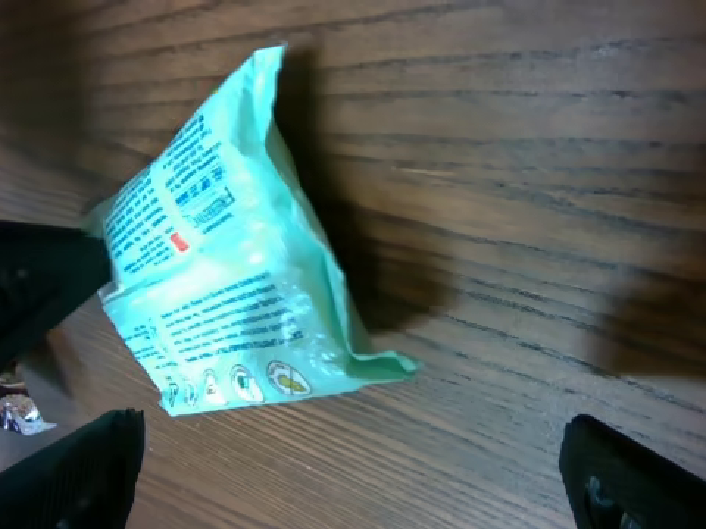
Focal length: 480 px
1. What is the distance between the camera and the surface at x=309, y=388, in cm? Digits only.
12.3
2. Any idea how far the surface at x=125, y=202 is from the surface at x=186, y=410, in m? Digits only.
0.075
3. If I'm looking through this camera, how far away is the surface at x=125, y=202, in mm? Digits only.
140
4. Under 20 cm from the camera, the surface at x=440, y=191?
Yep.
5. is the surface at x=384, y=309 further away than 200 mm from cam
Nope.
